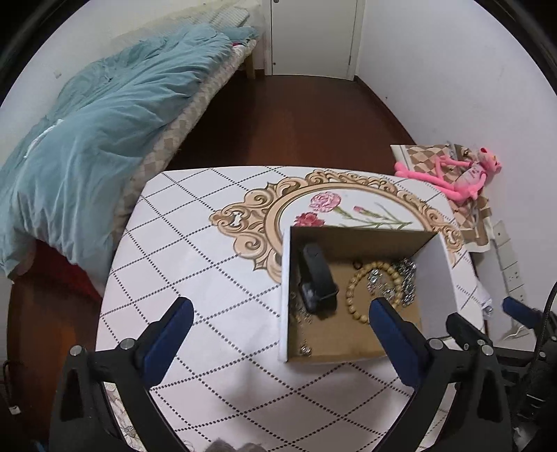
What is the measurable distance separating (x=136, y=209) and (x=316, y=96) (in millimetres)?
1685

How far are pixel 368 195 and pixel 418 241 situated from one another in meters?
0.124

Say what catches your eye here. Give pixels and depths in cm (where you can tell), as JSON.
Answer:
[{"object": "black watch", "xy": [319, 282], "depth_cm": 19.2}, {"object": "open cardboard box", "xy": [362, 240], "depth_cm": 21.3}, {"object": "worktop", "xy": [195, 243], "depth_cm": 26.8}, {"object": "wooden bead bracelet", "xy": [366, 283]}]

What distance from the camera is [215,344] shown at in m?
0.205

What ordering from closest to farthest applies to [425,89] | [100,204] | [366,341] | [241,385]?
[241,385] < [366,341] < [100,204] < [425,89]

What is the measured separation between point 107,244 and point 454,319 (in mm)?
424

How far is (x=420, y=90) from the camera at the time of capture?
83.6 cm

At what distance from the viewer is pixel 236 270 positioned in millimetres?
250

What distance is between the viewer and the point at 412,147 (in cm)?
74.5

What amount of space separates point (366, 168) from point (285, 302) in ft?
3.385

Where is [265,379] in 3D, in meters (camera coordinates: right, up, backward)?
(-0.015, -0.150, -0.187)

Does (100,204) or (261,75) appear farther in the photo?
(261,75)

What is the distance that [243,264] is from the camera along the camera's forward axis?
254 millimetres

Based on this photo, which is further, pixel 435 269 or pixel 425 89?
pixel 425 89

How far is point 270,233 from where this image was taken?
0.908 ft

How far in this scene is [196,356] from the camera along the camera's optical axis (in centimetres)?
19.6

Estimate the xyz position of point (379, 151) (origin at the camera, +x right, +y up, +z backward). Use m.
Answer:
(0.586, 0.502, -1.090)

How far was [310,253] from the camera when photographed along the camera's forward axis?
199 mm
